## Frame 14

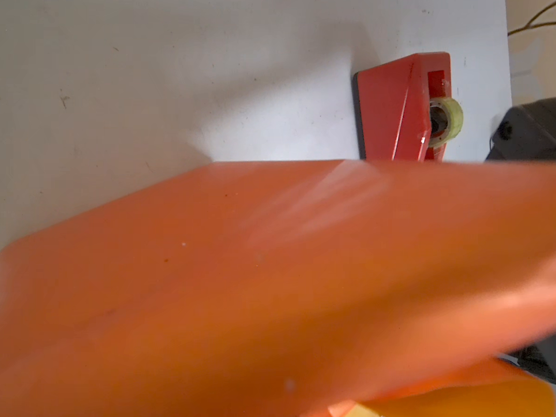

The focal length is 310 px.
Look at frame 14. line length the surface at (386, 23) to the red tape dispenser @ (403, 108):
12 centimeters
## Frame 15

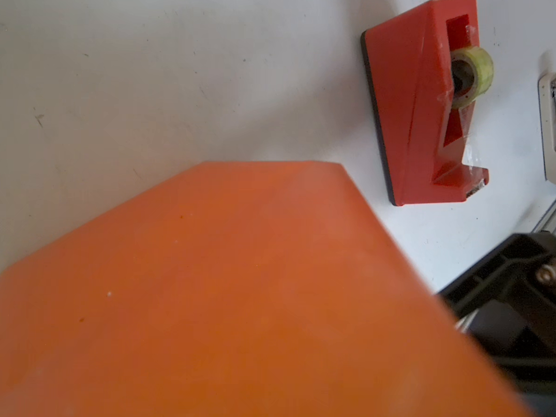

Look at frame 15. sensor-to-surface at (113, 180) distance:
18 centimeters
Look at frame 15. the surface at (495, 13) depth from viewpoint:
39 centimeters
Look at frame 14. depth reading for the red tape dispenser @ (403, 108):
28 centimeters
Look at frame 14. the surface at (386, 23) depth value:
34 centimeters
